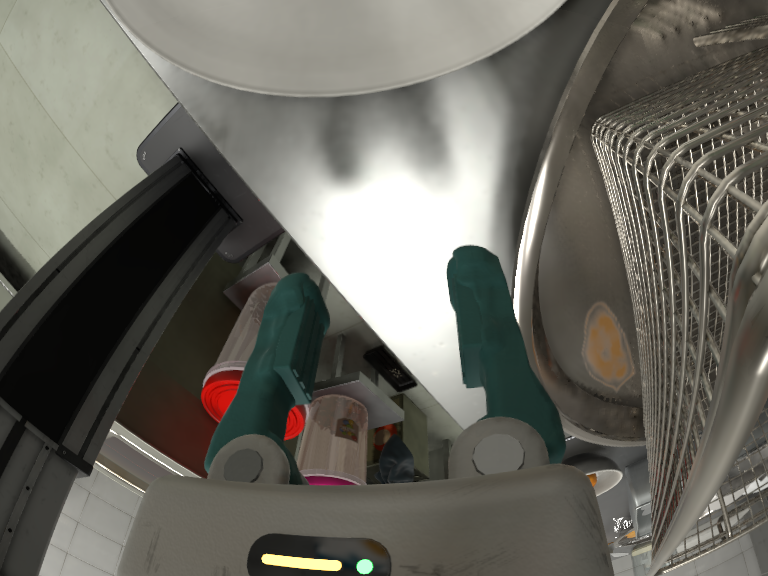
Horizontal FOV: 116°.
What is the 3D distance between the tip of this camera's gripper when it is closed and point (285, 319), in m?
0.034

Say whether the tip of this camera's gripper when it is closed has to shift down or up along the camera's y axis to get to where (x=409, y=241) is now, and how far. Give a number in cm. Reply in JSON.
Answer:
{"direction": "up", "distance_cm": 2.2}

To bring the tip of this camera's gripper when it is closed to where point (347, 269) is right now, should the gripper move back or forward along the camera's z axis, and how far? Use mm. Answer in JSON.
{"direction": "forward", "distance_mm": 64}

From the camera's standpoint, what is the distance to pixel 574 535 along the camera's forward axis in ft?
0.111

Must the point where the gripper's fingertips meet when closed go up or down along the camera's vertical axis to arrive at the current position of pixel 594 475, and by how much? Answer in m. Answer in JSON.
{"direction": "down", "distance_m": 0.177}

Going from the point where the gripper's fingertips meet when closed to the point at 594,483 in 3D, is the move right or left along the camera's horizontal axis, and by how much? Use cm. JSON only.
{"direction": "right", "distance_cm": 20.2}

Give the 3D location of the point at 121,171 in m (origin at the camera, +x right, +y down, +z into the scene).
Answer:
(-0.877, -0.389, 1.017)

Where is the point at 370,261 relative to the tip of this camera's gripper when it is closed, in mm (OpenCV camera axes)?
(-7, -13, 61)

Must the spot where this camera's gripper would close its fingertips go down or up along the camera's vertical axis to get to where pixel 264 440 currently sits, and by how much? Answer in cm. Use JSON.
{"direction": "down", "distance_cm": 3.2}

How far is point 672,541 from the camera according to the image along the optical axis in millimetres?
66

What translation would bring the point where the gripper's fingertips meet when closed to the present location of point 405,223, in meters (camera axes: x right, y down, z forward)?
(0.009, -0.030, 0.047)

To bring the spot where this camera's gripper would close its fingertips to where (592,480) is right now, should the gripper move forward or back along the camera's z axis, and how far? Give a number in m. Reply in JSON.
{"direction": "forward", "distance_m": 0.166}

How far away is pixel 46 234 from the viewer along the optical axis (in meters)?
1.165

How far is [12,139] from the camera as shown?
0.894m

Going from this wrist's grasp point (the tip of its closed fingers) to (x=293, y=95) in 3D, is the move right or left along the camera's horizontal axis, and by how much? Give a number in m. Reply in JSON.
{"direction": "left", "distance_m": 0.032}

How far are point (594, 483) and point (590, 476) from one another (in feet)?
0.052

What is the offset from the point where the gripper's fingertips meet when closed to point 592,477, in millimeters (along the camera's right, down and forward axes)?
(196, 178, 166)

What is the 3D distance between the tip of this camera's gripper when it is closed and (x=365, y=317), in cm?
8.5
